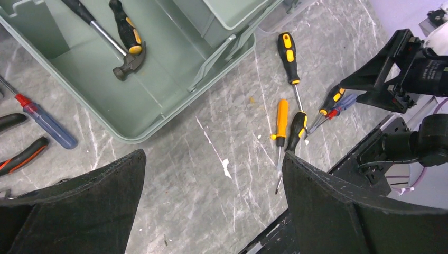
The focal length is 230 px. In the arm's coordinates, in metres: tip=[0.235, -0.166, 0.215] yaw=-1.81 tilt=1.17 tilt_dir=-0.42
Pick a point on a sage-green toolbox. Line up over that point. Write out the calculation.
Sage-green toolbox: pixel (153, 100)
Going straight down, the gripper lands at: (165, 171)
Error right in the image: about -0.027 m
Error up in the image: about 0.102 m
Image right, in the arm's axes = (cos(yaw), sin(yaw)) = (cos(-1.81), sin(-1.81)) = (-0.237, -0.972)
Image up, in the arm's axes = (-sin(yaw), cos(yaw)) = (0.972, -0.237)
Move = error right * image right + error up * image up = -0.027 * (-0.237, -0.972) + 0.102 * (0.972, -0.237) = (0.106, 0.002) m
Goal = tip + move = (0.235, -0.166) + (0.106, 0.002) = (0.341, -0.164) m
Length of the move = sqrt(0.106^2 + 0.002^2) = 0.106 m
Lined up before the move (within 0.02 m)? 0.106 >= 0.02, so no
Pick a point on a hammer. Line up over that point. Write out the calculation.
Hammer: pixel (128, 64)
Going straight down, the gripper lands at: (165, 171)
Error right in the image: about -0.067 m
Error up in the image: about 0.142 m
Image right, in the arm's axes = (cos(yaw), sin(yaw)) = (cos(-1.81), sin(-1.81)) = (-0.237, -0.972)
Image up, in the arm's axes = (-sin(yaw), cos(yaw)) = (0.972, -0.237)
Move = error right * image right + error up * image up = -0.067 * (-0.237, -0.972) + 0.142 * (0.972, -0.237) = (0.154, 0.031) m
Goal = tip + move = (0.235, -0.166) + (0.154, 0.031) = (0.389, -0.135) m
Length of the move = sqrt(0.154^2 + 0.031^2) = 0.157 m
Lined up before the move (within 0.02 m)? 0.157 >= 0.02, so no
